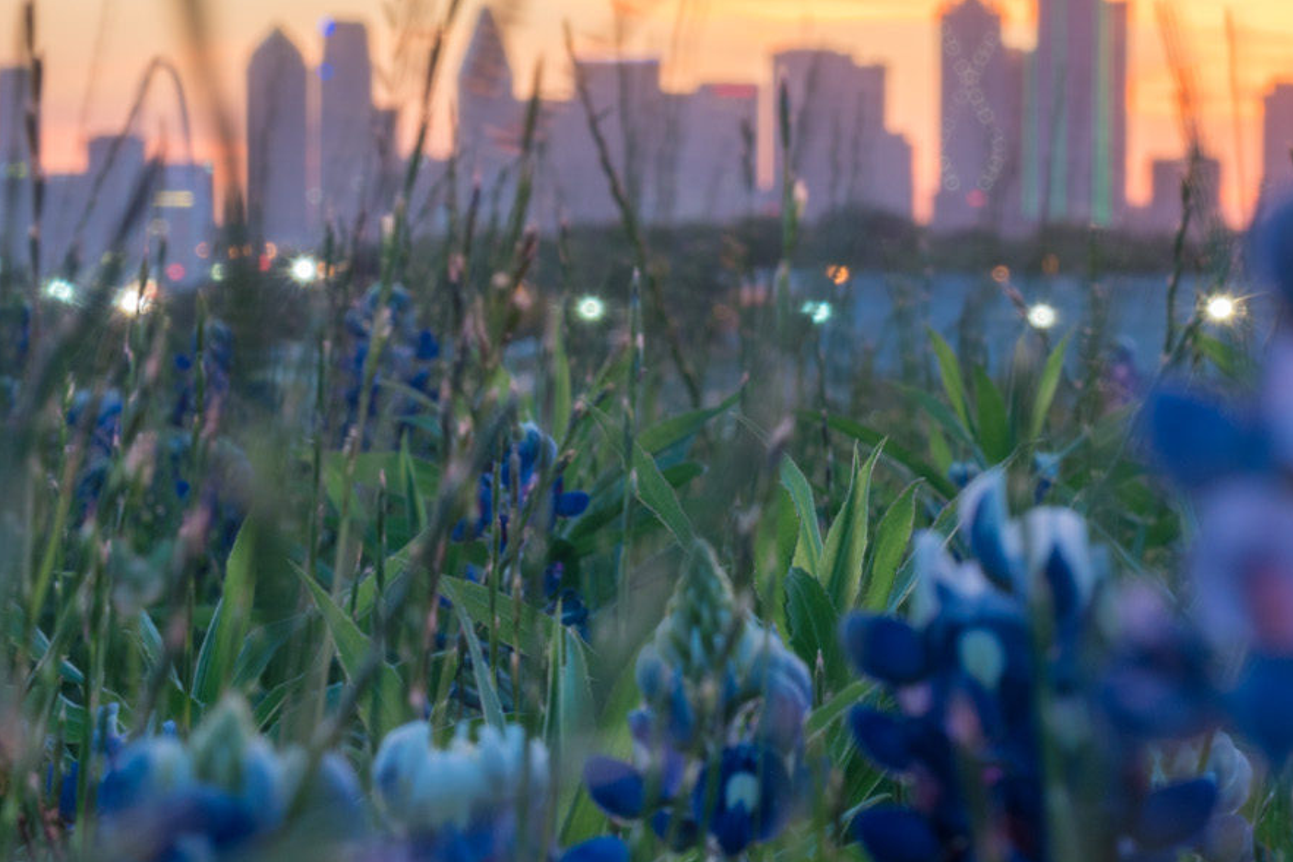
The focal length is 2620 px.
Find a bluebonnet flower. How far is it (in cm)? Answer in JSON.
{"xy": [1000, 744], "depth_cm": 50.3}
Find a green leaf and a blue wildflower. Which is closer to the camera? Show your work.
Green leaf: at (227, 618), depth ≈ 78.6 cm
Blue wildflower: at (710, 725), depth ≈ 56.9 cm
Compare the depths: 56.9 < 78.6
Closer: blue wildflower
